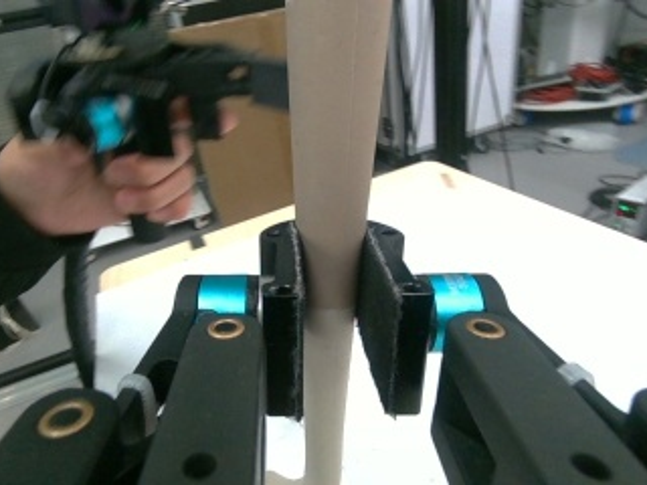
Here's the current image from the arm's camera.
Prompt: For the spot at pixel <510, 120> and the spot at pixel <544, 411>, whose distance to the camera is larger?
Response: the spot at pixel <510, 120>

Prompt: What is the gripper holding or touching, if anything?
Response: It is holding an upright beige tube or pole between its jaws.

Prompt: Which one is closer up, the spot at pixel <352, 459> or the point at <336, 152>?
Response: the point at <336, 152>

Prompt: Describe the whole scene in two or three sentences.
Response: Two black gripper jaws with teal joints are in the foreground, on either side of a tall, pale beige tube. Behind them is a white tabletop with a light wood-coloured edge, and on the left a blurry hand holds another black device with a teal part. Further back are a brown cardboard-like panel, a grey floor, and some red and dark cables on the right.

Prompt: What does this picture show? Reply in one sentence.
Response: A black gripper with teal parts is closed around an upright beige pole or tube above a white table, while a person's hand holds a similar black and teal device in the background.

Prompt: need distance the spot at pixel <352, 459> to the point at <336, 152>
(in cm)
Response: 28.3 cm

